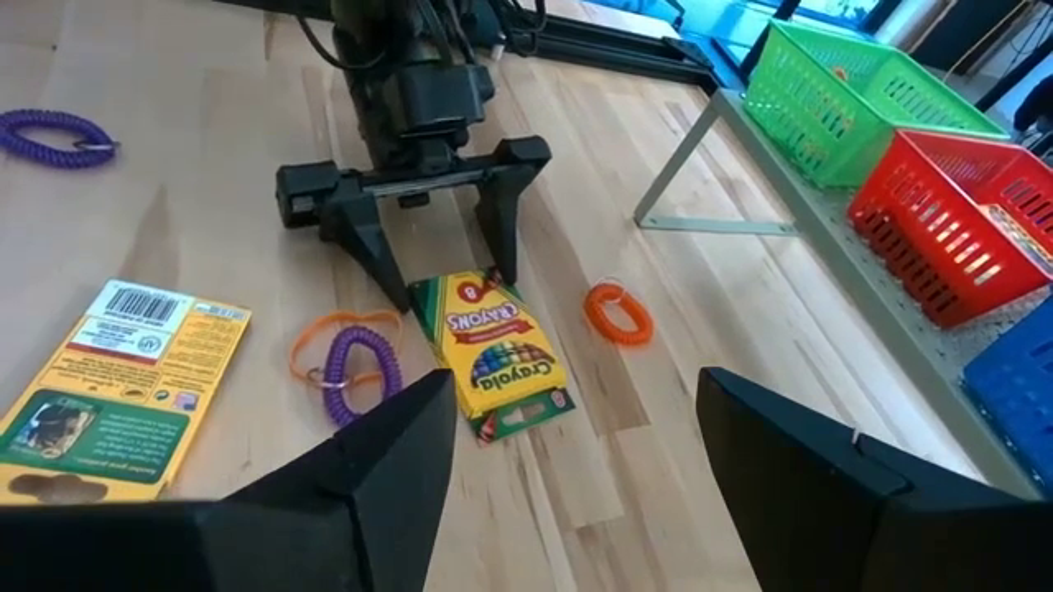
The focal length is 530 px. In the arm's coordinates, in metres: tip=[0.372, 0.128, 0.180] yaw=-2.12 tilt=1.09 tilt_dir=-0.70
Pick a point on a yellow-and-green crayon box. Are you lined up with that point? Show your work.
Yellow-and-green crayon box: at (487, 337)
Going straight down, the gripper lands at: (447, 588)
Error right in the picture ≈ 0.008 m
Error up in the picture ≈ 0.140 m
Picture right, in the arm's axes = (cos(yaw), sin(yaw)) = (cos(-2.12), sin(-2.12)) = (-0.522, -0.853)
Picture up, in the arm's axes = (-sin(yaw), cos(yaw)) = (0.853, -0.522)
Move = error right · picture right + error up · picture up = 0.008 · (-0.522, -0.853) + 0.140 · (0.853, -0.522) = (0.115, -0.080) m
Target = tip + move = (0.372, 0.128) + (0.115, -0.080) = (0.487, 0.048) m
Length of the move = √(0.115² + (-0.080)²) = 0.140 m
Lined up (within 0.02 m)? 0.140 ≥ 0.02, so no
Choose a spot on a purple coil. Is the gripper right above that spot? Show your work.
Purple coil: at (96, 147)
Going straight down, the gripper lands at: (447, 588)
Error right in the picture ≈ -0.247 m
Error up in the picture ≈ 0.221 m
Picture right, in the arm's axes = (cos(yaw), sin(yaw)) = (cos(-2.12), sin(-2.12)) = (-0.522, -0.853)
Picture up, in the arm's axes = (-sin(yaw), cos(yaw)) = (0.853, -0.522)
Move = error right · picture right + error up · picture up = -0.247 · (-0.522, -0.853) + 0.221 · (0.853, -0.522) = (0.317, 0.095) m
Target = tip + move = (0.372, 0.128) + (0.317, 0.095) = (0.689, 0.223) m
Length of the move = √(0.317² + 0.095²) = 0.331 m
Lined up (within 0.02 m)? 0.331 ≥ 0.02, so no
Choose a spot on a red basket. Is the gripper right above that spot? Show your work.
Red basket: at (918, 189)
Going straight down, the gripper lands at: (447, 588)
Error right in the picture ≈ 0.208 m
Error up in the picture ≈ 0.168 m
Picture right, in the arm's axes = (cos(yaw), sin(yaw)) = (cos(-2.12), sin(-2.12)) = (-0.522, -0.853)
Picture up, in the arm's axes = (-sin(yaw), cos(yaw)) = (0.853, -0.522)
Move = error right · picture right + error up · picture up = 0.208 · (-0.522, -0.853) + 0.168 · (0.853, -0.522) = (0.035, -0.265) m
Target = tip + move = (0.372, 0.128) + (0.035, -0.265) = (0.407, -0.137) m
Length of the move = √(0.035² + (-0.265)²) = 0.267 m
Lined up (within 0.02 m)? 0.267 ≥ 0.02, so no
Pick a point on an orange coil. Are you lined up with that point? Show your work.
Orange coil: at (609, 293)
Going straight down, the gripper lands at: (447, 588)
Error right in the picture ≈ 0.100 m
Error up in the picture ≈ 0.205 m
Picture right, in the arm's axes = (cos(yaw), sin(yaw)) = (cos(-2.12), sin(-2.12)) = (-0.522, -0.853)
Picture up, in the arm's axes = (-sin(yaw), cos(yaw)) = (0.853, -0.522)
Move = error right · picture right + error up · picture up = 0.100 · (-0.522, -0.853) + 0.205 · (0.853, -0.522) = (0.123, -0.192) m
Target = tip + move = (0.372, 0.128) + (0.123, -0.192) = (0.495, -0.064) m
Length of the move = √(0.123² + (-0.192)²) = 0.228 m
Lined up (within 0.02 m)? 0.228 ≥ 0.02, so no
